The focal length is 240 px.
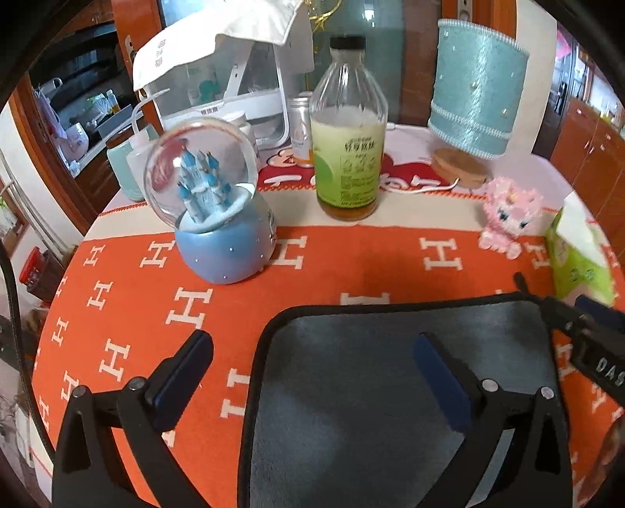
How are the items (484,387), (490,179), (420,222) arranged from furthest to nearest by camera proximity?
(490,179)
(420,222)
(484,387)

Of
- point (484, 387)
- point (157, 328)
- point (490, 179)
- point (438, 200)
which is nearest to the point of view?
point (484, 387)

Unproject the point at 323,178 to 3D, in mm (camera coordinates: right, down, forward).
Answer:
(13, -87, 234)

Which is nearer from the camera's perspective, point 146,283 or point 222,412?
point 222,412

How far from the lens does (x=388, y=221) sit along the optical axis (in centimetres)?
26.8

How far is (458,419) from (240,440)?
162mm

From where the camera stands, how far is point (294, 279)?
23.3 cm

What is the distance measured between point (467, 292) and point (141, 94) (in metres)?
0.579

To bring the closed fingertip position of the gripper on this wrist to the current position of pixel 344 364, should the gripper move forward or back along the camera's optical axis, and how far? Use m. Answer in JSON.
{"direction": "forward", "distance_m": 0.042}

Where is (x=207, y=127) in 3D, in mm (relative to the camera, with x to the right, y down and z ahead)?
(-77, -102, 146)

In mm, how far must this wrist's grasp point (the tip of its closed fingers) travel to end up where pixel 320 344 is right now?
61

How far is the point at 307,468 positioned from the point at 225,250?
18.3cm

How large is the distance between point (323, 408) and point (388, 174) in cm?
31.5

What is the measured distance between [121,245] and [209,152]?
0.264m

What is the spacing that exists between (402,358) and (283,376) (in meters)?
0.094

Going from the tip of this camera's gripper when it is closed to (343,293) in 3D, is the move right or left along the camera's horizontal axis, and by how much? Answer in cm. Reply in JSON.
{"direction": "right", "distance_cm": 3.0}

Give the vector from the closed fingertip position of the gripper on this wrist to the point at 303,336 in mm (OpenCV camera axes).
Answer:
(-6, 23, 58)

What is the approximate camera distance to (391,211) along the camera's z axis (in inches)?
10.93

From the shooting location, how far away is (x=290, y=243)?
25.9 cm

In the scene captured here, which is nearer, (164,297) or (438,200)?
(164,297)

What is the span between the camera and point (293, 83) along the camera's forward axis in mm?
322

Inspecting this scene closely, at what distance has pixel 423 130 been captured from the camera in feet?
1.408

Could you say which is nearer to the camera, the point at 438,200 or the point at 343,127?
the point at 343,127

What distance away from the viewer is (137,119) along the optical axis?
242 mm

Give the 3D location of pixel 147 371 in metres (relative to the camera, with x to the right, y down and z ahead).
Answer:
(-0.163, 0.106, 0.181)

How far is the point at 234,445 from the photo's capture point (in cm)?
14.5

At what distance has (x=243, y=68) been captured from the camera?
0.268 metres
